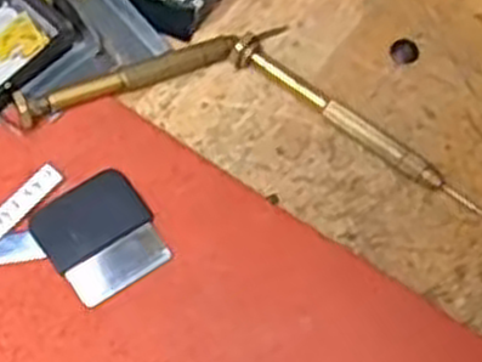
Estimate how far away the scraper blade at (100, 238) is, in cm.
34.9
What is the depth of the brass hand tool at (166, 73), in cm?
37.0
